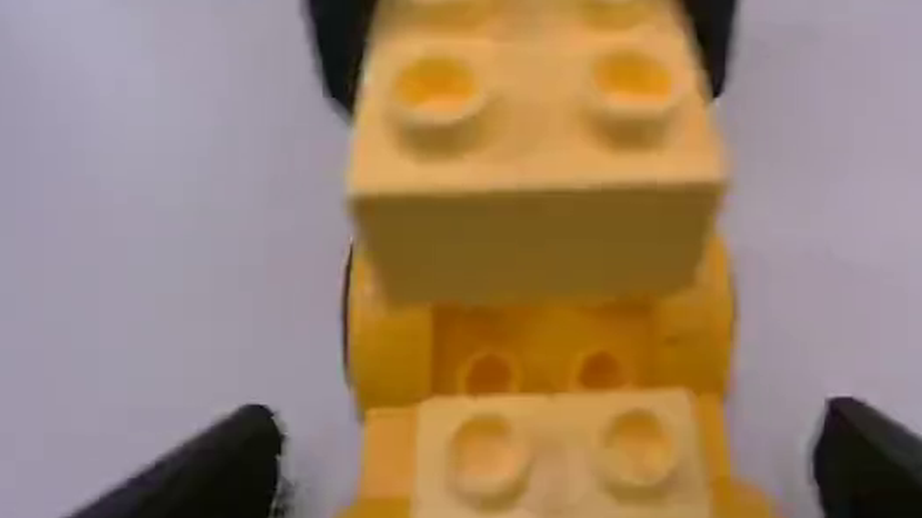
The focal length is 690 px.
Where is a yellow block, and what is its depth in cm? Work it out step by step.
Pixel: (537, 243)
Endpoints: (353, 129), (715, 122)
Span in pixels = sqrt((715 - 353)^2 + (129 - 122)^2) = 362 px
Physical span ≈ 3.3 cm
Distance from the camera = focal length * physical span / span in pixels = 690 * 3.3 / 362 = 6.3 cm
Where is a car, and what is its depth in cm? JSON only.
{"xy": [391, 346], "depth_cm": 8.5}
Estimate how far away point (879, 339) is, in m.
0.131
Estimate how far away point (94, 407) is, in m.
0.115
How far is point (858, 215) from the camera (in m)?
0.150
